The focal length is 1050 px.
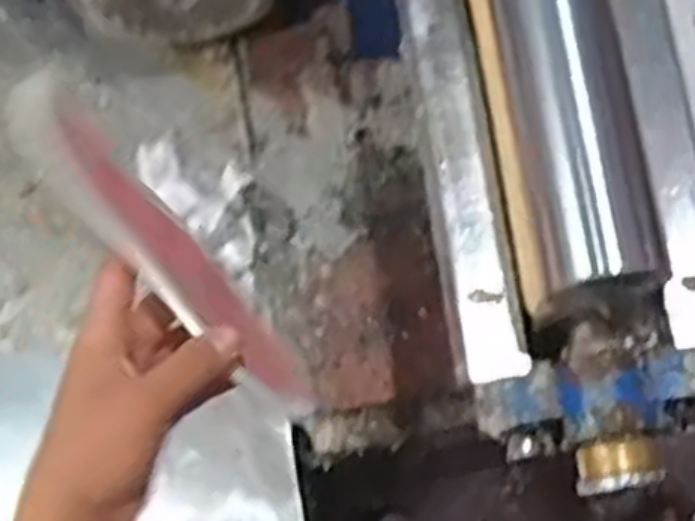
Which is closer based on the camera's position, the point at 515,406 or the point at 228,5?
the point at 515,406

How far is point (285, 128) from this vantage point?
788 millimetres

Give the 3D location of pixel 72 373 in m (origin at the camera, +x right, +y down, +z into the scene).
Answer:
(-0.128, 0.053, 0.494)

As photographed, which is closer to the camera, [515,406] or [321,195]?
[515,406]

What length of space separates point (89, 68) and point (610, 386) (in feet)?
1.762

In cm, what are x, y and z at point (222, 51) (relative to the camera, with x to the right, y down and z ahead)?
(-9.6, -16.1, 81.6)

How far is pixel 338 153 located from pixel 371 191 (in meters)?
0.037

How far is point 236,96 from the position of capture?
2.724ft

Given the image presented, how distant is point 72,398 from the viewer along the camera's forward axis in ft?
1.586

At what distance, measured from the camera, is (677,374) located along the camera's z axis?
18.45 inches

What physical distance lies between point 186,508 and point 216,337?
11.06 inches

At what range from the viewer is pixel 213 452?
73.6 cm

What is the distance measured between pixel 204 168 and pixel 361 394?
0.683 ft

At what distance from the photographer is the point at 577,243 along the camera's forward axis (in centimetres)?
41.9

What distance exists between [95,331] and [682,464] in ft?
3.541

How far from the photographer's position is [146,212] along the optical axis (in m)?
0.524

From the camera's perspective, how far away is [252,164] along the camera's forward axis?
0.785m

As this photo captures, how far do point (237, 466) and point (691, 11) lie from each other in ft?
1.549

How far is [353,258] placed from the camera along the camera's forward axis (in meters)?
0.759

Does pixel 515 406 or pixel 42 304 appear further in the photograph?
pixel 42 304

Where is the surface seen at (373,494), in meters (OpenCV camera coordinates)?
(0.035, 0.316, 1.403)
